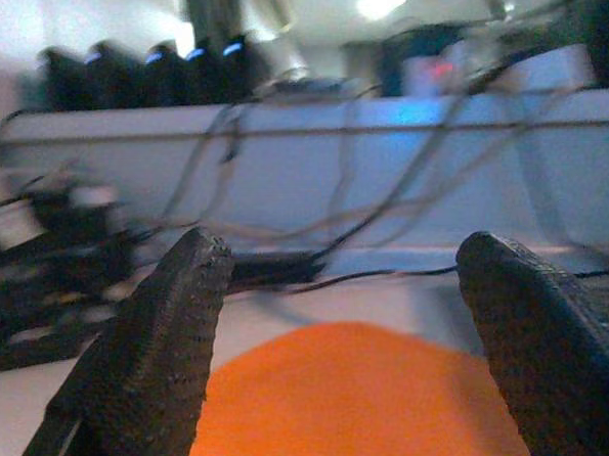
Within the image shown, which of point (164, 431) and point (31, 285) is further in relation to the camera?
point (31, 285)

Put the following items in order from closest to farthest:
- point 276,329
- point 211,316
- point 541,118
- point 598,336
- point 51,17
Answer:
point 598,336
point 211,316
point 276,329
point 541,118
point 51,17

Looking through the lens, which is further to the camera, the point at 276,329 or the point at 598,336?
the point at 276,329

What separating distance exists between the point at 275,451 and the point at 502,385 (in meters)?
0.186

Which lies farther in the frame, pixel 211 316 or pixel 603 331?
pixel 211 316

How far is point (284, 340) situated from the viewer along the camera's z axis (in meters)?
0.356

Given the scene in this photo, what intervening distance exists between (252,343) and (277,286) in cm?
15.6

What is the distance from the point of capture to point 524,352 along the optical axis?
74mm

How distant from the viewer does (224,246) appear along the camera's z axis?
0.099 meters

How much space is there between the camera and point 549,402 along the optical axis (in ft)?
0.219

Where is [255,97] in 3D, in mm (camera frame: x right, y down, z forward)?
(-66, -175, 557)

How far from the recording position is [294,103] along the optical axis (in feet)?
1.800

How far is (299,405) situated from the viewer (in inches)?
10.84

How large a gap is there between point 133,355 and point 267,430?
0.216m

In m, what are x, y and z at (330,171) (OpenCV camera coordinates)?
(0.035, -0.077, 0.570)

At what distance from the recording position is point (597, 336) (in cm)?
6.1

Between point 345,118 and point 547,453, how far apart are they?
20.34 inches

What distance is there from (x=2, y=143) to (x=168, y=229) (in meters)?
0.283

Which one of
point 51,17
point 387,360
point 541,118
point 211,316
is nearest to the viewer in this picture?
point 211,316

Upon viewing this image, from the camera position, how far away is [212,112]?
22.38 inches

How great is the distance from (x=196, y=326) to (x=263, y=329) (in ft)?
1.155

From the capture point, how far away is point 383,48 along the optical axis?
0.617m

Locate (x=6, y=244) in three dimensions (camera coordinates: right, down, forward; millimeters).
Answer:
(-357, 20, 498)
